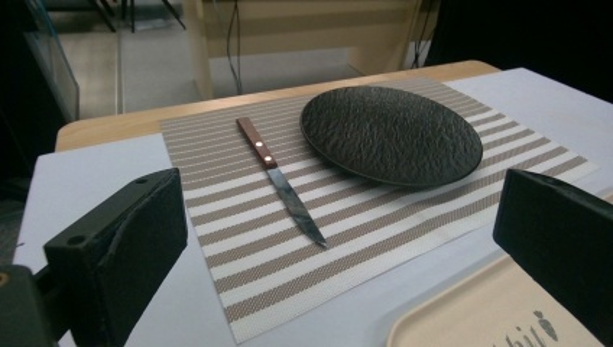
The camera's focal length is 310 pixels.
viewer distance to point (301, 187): 30.9 cm
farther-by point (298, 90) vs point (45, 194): 23.8 cm
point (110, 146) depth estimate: 33.4 cm
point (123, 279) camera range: 6.3 cm
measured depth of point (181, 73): 203.3 cm
